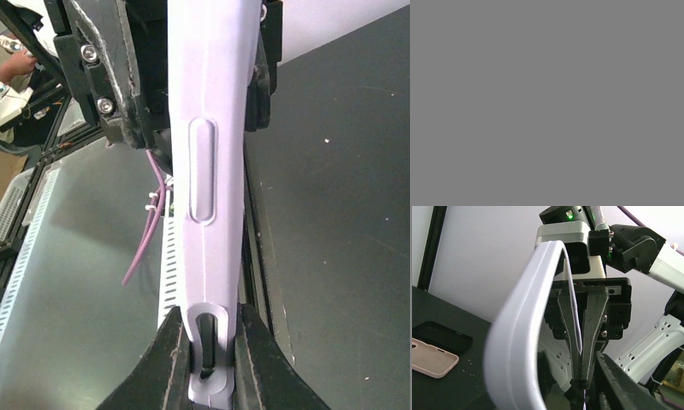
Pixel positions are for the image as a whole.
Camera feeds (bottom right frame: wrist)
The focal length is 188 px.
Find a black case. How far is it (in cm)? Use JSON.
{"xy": [440, 335], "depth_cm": 53.5}
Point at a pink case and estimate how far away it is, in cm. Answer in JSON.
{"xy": [433, 357], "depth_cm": 45.5}
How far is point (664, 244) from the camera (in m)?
0.281
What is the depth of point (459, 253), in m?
0.748
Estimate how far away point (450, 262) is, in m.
0.762
